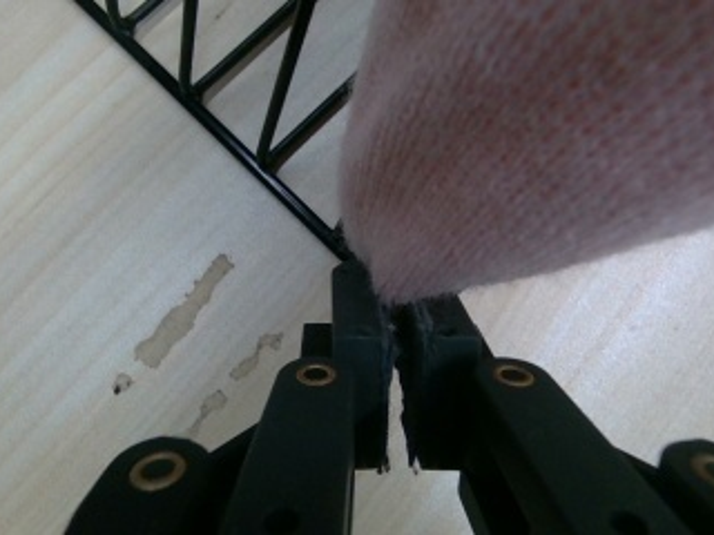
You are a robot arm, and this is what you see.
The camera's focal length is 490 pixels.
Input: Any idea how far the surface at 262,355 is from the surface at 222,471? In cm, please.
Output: My estimate is 8.0 cm.
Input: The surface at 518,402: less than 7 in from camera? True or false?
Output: True.
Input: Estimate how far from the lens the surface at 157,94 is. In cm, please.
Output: I'd estimate 15.1 cm.
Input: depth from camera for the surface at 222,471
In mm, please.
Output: 62 mm from the camera.
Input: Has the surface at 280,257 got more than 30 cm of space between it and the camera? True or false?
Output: False.
